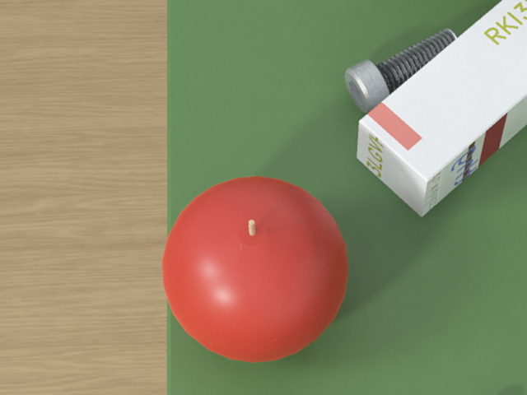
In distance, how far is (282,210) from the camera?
0.635 meters

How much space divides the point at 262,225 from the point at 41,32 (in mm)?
976

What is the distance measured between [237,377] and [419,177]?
0.123 metres

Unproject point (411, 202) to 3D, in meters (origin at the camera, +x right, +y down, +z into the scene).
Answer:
(0.070, 0.003, 0.710)

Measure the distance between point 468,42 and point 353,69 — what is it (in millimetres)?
56

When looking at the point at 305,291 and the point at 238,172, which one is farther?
the point at 238,172

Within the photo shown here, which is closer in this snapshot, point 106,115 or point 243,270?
point 243,270

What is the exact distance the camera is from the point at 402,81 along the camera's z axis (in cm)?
73.2

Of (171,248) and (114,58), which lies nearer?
(171,248)

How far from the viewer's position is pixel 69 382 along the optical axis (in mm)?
1391

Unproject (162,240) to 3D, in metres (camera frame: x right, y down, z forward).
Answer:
(-0.098, 0.042, 1.452)

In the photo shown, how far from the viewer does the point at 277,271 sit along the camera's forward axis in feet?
2.048

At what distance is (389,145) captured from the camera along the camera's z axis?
2.255ft

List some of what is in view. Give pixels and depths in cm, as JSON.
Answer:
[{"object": "bolt", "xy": [392, 71], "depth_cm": 72.8}]

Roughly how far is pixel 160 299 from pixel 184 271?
0.795m

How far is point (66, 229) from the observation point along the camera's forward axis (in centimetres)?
146.0

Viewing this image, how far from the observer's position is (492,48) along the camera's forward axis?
0.709 m

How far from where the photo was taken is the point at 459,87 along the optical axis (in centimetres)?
70.0
